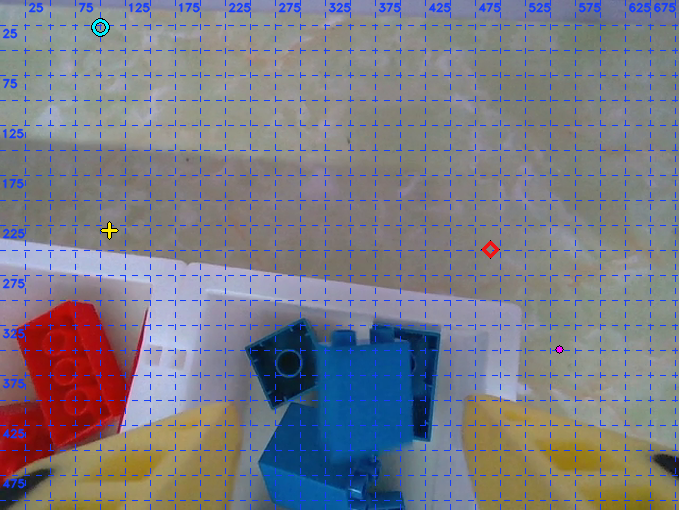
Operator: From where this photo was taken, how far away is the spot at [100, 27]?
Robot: 27.8 centimetres
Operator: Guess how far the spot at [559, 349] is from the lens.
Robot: 20.9 centimetres
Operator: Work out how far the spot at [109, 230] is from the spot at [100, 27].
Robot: 14.6 centimetres
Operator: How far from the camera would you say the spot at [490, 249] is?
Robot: 22.3 centimetres
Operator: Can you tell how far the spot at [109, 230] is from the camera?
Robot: 24.5 centimetres
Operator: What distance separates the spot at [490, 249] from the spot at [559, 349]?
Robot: 6.1 centimetres
